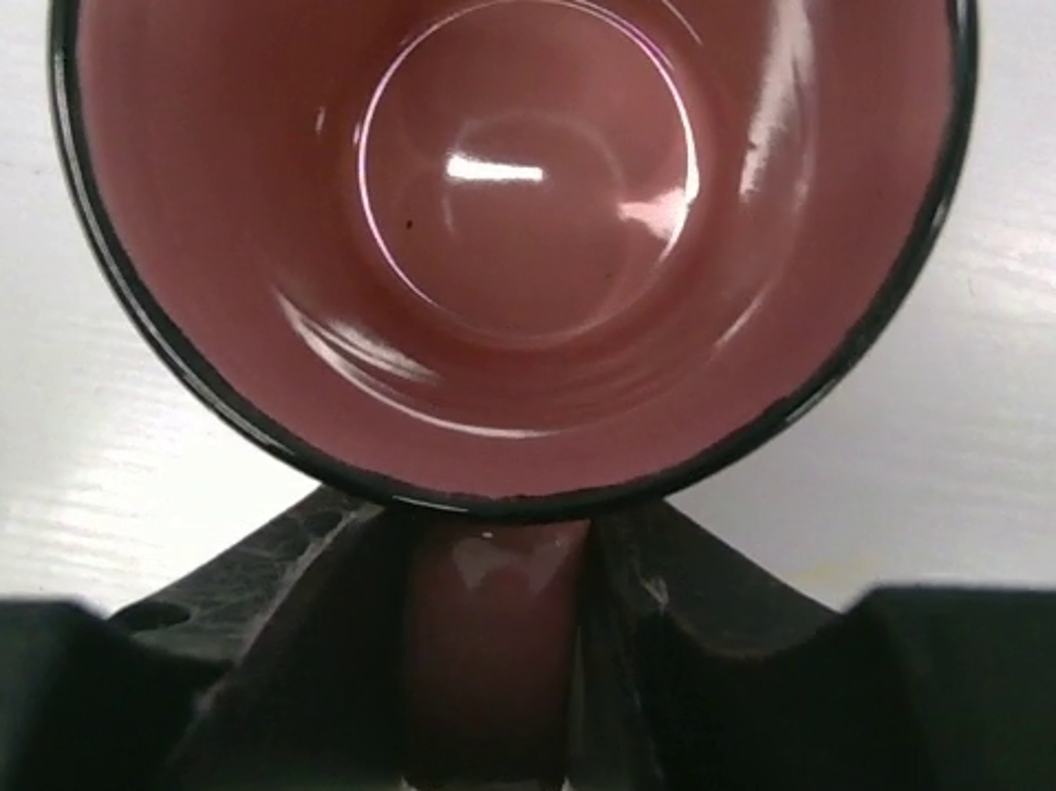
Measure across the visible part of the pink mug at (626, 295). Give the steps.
True size ≈ 7.2 cm
Opposite edges: (120, 295), (904, 295)
Size in pixels = 904 − 120 = 784 px
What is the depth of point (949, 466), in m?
0.205
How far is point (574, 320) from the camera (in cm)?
13.2
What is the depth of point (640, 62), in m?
0.130
